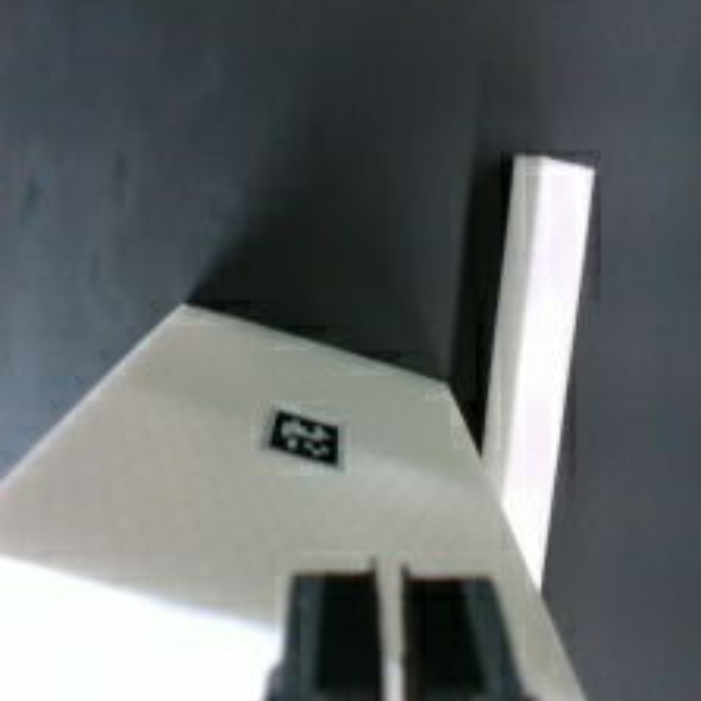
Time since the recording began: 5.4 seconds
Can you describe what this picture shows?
A dark gripper is over a large white piece with a small black-and-white square marker, next to a long white bar on a dark grey surface.
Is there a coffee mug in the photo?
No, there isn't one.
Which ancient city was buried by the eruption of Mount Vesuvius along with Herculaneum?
Pompeii
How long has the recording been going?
5.4 seconds
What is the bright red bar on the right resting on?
The bar is white, not red; it rests on a dark grey surface.
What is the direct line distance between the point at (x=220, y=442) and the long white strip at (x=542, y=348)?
12.5 cm
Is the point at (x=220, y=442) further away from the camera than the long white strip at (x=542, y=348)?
no
